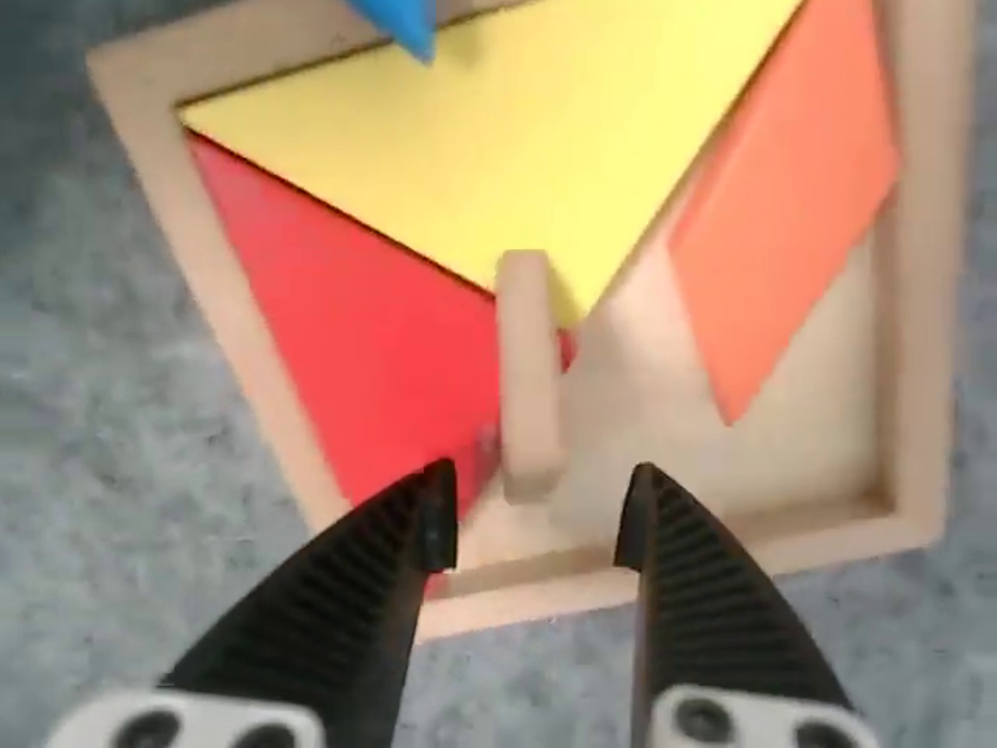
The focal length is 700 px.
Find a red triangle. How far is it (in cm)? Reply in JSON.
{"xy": [360, 312], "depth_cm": 11.9}
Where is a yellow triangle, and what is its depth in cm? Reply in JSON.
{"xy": [514, 127], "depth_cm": 10.6}
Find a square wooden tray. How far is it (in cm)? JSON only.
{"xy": [907, 391], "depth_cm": 13.0}
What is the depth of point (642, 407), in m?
0.135
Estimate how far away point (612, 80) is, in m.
0.103
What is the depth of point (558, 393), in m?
0.108
